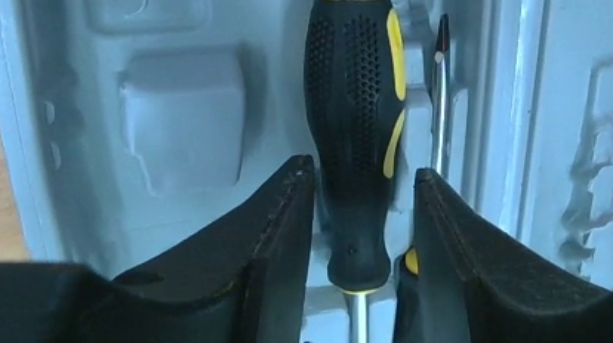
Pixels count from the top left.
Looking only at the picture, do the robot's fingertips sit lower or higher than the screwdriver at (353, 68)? Lower.
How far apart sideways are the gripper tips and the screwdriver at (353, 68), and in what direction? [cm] 0.2 centimetres to the left.
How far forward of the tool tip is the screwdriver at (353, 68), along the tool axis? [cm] 1.0 centimetres.
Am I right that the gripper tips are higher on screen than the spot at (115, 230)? Yes.
